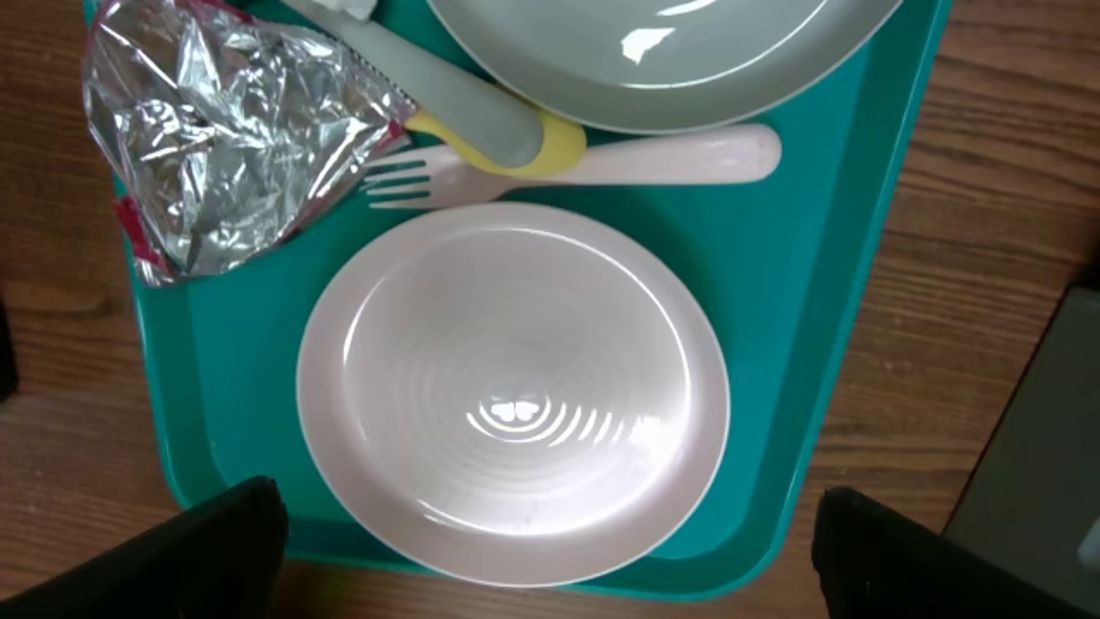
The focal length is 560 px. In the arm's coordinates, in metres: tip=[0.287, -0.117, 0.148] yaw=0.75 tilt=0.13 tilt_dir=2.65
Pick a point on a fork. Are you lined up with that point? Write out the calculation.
Fork: pixel (727, 155)
Where the gripper would land: (565, 278)
Gap right in the image ≈ 0.060 m
Gap up in the image ≈ 0.050 m
Image right, in the arm's axes = (cos(yaw), sin(yaw)) = (cos(0.75), sin(0.75)) = (0.732, 0.682)
Image up, in the arm's axes = (-sin(yaw), cos(yaw)) = (-0.682, 0.732)
Move = gap right × image right + gap up × image up = 0.060 × (0.732, 0.682) + 0.050 × (-0.682, 0.732) = (0.010, 0.078) m
Target = tip + move = (0.287, -0.117) + (0.010, 0.078) = (0.297, -0.039) m
Distance to move = √(0.010² + 0.078²) = 0.079 m
Lined up (within 0.02 m)? 0.079 ≥ 0.02, so no
